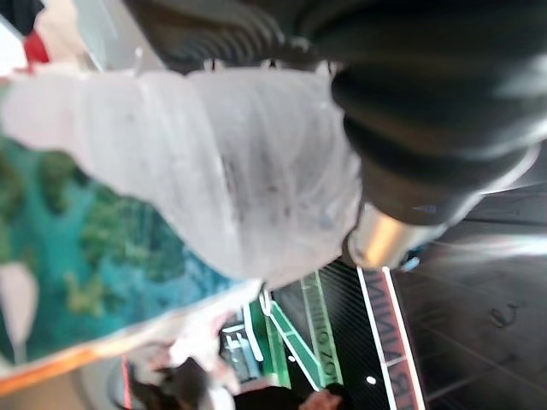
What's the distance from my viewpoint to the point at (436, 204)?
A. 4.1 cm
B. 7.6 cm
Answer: B
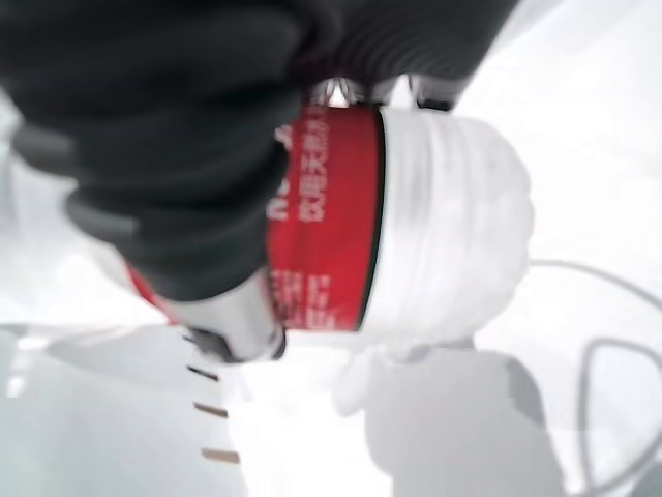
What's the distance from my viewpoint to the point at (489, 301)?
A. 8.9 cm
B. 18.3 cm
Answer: A
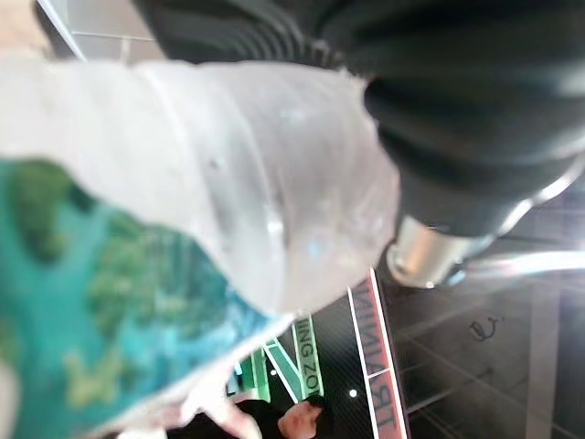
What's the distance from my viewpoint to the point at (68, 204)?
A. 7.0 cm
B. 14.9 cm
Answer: A
